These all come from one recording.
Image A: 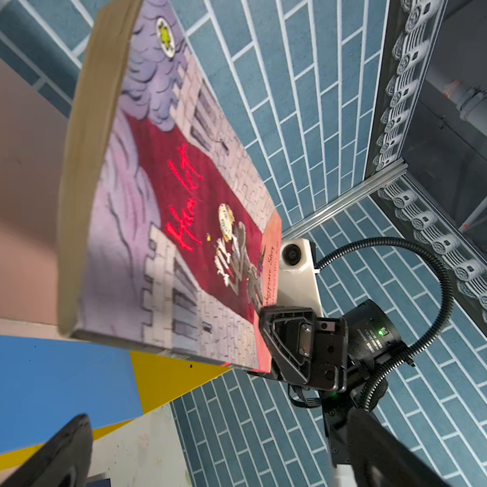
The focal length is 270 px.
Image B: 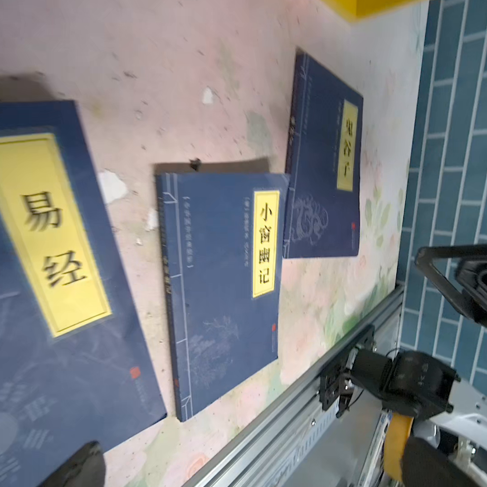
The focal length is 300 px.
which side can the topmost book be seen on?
right
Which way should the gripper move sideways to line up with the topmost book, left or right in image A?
left
